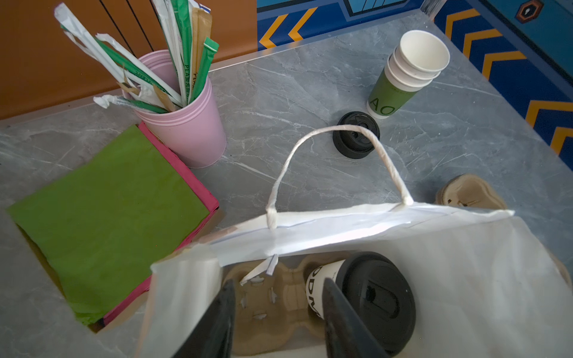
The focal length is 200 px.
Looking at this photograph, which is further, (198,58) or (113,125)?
(113,125)

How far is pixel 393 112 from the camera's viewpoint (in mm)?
445

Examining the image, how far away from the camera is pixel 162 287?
9.3 centimetres

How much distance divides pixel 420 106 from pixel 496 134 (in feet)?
0.612

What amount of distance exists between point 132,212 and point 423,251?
14.94 inches

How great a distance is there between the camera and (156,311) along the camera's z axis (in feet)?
0.292

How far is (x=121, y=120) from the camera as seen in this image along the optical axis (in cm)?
41.1

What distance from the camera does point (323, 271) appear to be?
0.269m

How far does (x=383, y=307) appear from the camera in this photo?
190 millimetres

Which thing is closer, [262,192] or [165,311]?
[165,311]

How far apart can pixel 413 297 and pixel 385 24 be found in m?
0.675

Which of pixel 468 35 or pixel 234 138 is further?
pixel 468 35

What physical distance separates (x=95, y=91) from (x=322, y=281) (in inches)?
23.12

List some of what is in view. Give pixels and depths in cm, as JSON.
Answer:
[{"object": "inner carrier", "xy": [269, 297], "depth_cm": 32.9}]

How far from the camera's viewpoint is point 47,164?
0.369m

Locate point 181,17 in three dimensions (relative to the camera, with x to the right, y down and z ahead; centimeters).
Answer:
(-11.0, -16.8, 22.7)

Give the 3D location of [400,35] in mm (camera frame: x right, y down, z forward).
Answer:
(348, -376, 574)

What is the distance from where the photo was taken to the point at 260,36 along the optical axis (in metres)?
0.508
